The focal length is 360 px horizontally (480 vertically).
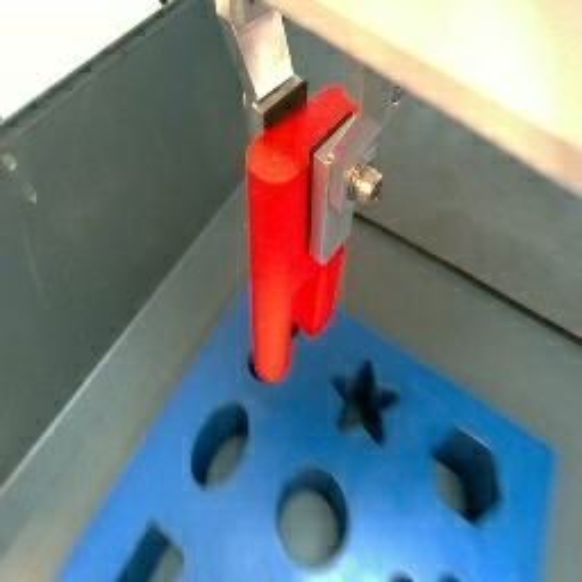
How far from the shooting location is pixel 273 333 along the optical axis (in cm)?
16.6

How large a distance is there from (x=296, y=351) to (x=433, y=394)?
97 millimetres

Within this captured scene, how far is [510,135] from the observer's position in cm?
6.4

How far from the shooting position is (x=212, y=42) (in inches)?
13.20

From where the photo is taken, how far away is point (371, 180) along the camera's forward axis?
0.354 feet

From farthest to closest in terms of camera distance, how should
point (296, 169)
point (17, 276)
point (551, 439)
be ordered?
point (551, 439)
point (17, 276)
point (296, 169)

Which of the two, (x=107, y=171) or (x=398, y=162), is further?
(x=398, y=162)

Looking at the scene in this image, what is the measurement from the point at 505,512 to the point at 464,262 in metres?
0.186

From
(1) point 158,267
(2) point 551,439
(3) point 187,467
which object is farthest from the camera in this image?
(1) point 158,267

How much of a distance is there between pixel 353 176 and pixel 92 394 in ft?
0.915

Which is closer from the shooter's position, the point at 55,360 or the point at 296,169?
the point at 296,169

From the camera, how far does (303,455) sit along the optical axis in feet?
0.739

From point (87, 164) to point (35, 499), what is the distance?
192mm

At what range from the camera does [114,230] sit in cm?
29.8

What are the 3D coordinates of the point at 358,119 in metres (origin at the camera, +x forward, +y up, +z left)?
(0.108, 0.039, -0.023)

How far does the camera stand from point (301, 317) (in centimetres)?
19.1

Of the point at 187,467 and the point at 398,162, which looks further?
the point at 398,162

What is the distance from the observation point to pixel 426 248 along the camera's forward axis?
1.174 feet

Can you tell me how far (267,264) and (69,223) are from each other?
0.676 feet

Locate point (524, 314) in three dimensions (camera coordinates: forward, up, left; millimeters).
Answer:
(328, -17, -224)

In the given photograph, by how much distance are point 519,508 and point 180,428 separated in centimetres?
21.2

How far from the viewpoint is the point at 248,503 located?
21.3cm

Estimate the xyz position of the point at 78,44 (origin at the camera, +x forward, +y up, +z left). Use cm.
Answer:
(26.7, 14.1, 15.7)
